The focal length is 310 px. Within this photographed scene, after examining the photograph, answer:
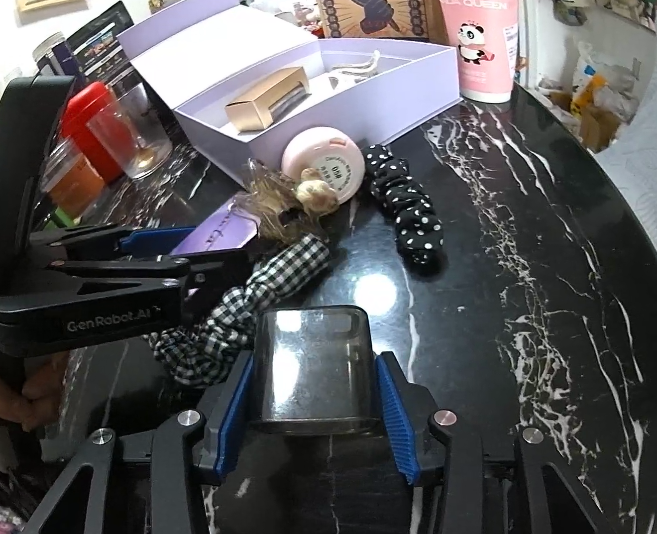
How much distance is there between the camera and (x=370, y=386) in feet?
0.308

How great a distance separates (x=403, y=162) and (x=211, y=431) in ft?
0.546

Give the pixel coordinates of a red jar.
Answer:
(86, 135)

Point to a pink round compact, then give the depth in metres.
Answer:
(324,166), 0.168 metres

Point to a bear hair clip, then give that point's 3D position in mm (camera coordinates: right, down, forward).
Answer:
(294, 201), at (-18, -35, 159)

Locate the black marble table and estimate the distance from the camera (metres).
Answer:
(548, 286), 0.126 metres

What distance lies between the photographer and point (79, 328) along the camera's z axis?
79mm

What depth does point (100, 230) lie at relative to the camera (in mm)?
163

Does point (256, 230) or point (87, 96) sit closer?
point (256, 230)

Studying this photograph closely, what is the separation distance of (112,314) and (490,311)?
0.517 feet

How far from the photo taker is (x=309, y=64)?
0.358m

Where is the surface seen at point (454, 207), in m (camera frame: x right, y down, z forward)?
(0.076, -0.036, 0.172)

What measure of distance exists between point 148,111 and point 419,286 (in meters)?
0.355

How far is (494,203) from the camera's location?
16.6cm

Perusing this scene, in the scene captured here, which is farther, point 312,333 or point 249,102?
point 249,102

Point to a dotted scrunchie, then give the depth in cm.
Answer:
(408, 216), 14.5 cm

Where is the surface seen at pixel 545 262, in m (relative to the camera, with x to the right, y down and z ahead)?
(0.116, -0.003, 0.134)

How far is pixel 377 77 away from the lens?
187 mm

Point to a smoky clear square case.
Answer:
(314, 366)

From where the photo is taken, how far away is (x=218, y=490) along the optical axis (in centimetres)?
10.5

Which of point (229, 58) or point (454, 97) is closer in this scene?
point (454, 97)

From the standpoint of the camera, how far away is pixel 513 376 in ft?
0.353

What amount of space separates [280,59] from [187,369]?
378mm
